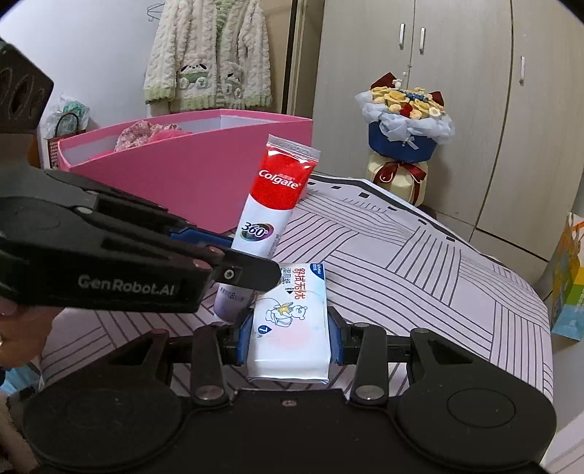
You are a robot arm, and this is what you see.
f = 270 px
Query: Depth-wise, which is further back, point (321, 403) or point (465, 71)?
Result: point (465, 71)
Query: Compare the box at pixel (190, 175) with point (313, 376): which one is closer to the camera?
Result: point (313, 376)
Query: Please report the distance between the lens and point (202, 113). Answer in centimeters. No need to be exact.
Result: 40
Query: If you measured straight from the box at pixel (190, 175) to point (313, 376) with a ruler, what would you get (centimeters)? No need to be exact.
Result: 19
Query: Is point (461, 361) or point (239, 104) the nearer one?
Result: point (461, 361)
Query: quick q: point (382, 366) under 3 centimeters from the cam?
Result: No
